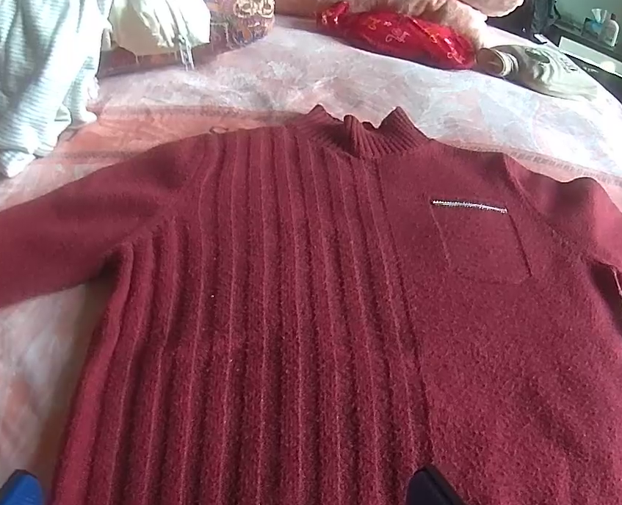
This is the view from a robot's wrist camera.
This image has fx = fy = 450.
depth to pixel column 222, row 310: 317 millimeters.
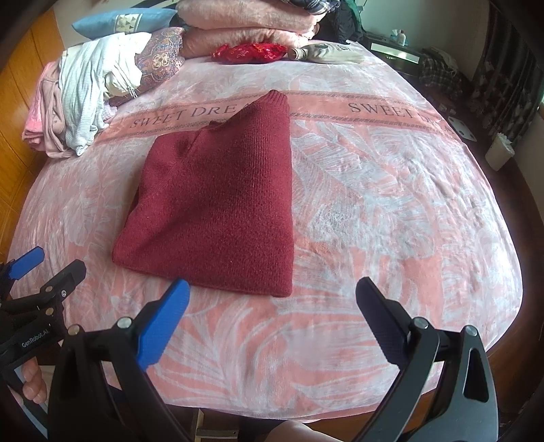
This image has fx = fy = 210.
depth to pixel column 441, row 125: 412 millimeters.
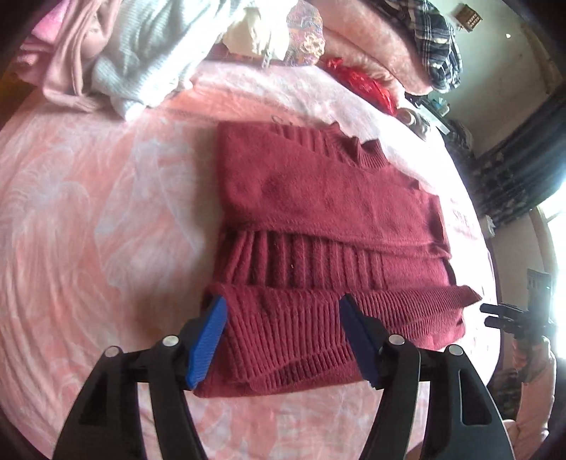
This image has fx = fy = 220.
depth to pixel column 370, row 164: 374 millimeters.
